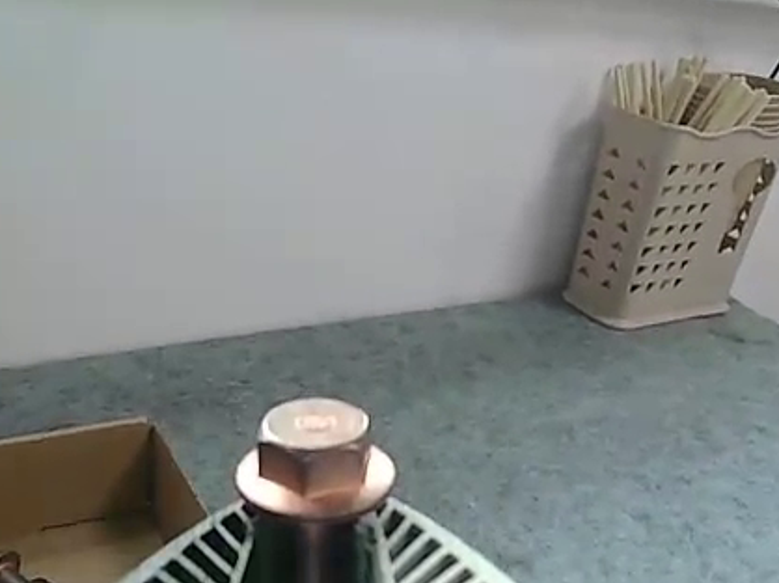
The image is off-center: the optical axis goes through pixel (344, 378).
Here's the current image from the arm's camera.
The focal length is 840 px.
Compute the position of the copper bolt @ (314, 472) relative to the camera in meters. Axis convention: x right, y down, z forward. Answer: (-0.004, 0.013, 0.114)
